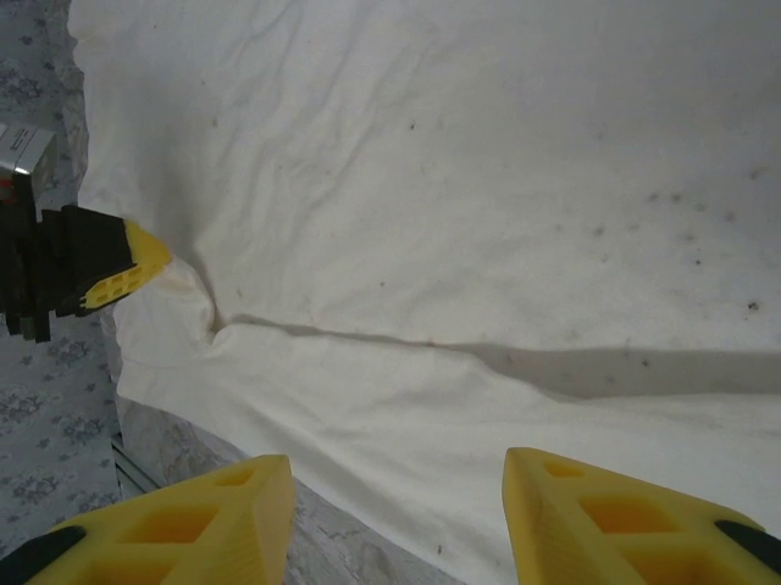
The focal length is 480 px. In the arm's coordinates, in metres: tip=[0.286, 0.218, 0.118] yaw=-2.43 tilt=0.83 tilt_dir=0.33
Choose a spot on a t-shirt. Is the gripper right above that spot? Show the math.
T-shirt: pixel (465, 182)
Where the gripper would land: (607, 357)
Error right in the image ~ -0.058 m
Error up in the image ~ 0.062 m
Image right, in the arm's axes = (cos(yaw), sin(yaw)) = (cos(-2.43), sin(-2.43)) = (-0.757, -0.653)
Image up, in the arm's axes = (-sin(yaw), cos(yaw)) = (0.653, -0.757)
Move = error right * image right + error up * image up = -0.058 * (-0.757, -0.653) + 0.062 * (0.653, -0.757) = (0.084, -0.009) m
Target = tip + move = (0.286, 0.218) + (0.084, -0.009) = (0.370, 0.209) m
Distance to move = sqrt(0.084**2 + (-0.009)**2) = 0.084 m
Lined up (within 0.02 m)? 0.084 >= 0.02, so no
